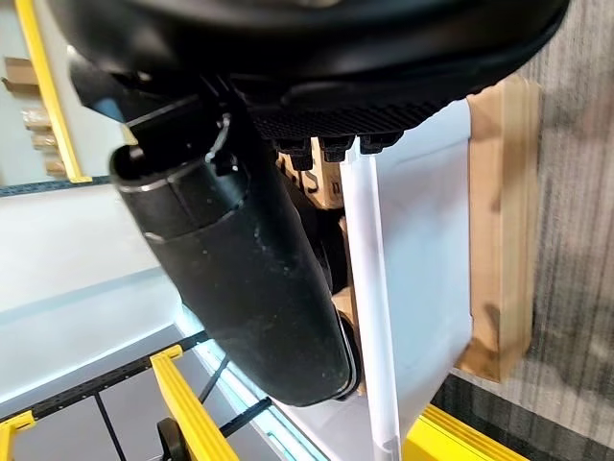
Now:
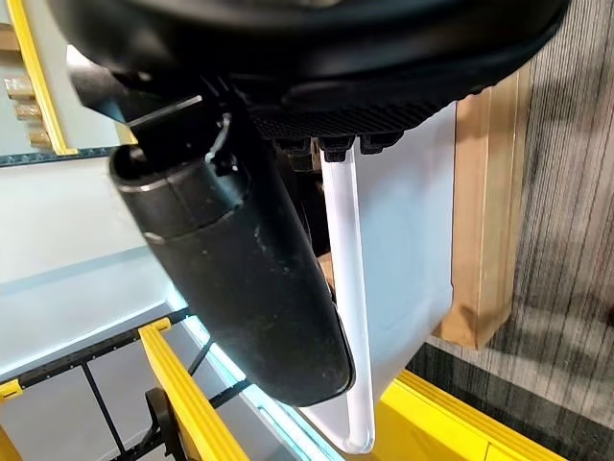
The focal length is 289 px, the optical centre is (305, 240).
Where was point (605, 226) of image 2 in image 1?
out of view
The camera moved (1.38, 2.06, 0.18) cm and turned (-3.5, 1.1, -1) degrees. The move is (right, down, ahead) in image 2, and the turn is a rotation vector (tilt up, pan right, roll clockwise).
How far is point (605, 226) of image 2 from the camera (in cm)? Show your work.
Match in image 1: out of view, so can't triangulate
Depth ≈ 47.5 cm
